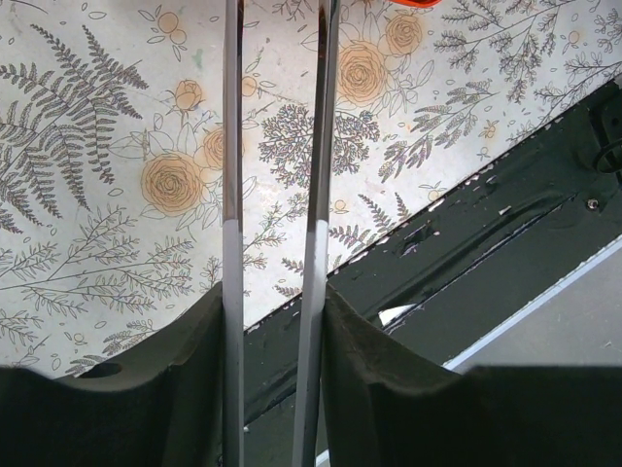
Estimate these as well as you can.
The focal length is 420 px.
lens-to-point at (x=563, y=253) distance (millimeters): 356
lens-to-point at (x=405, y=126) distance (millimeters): 306
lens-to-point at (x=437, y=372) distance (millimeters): 76
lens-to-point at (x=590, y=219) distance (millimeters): 358
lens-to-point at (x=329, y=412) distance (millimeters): 111
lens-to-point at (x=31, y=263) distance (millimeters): 254
